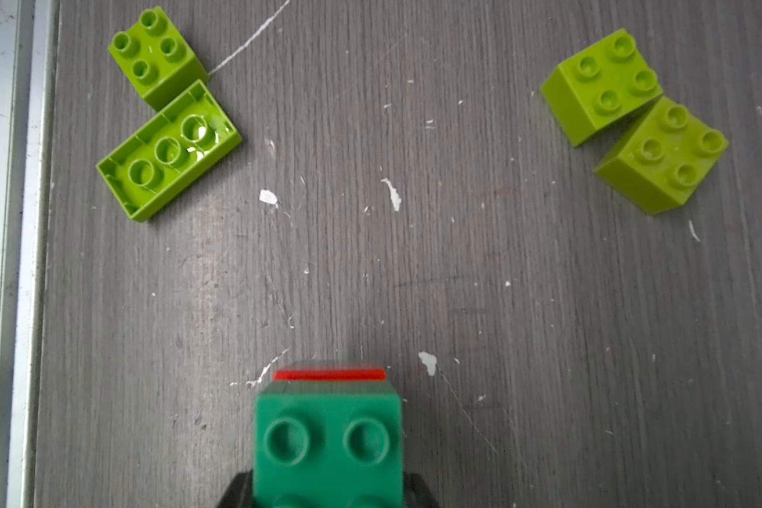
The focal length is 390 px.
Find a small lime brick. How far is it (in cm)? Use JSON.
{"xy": [191, 134], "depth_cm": 19.1}
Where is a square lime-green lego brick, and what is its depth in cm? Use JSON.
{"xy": [601, 84], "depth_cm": 16.5}
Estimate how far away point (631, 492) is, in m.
0.168
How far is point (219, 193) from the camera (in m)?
0.195
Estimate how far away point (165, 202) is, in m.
0.192
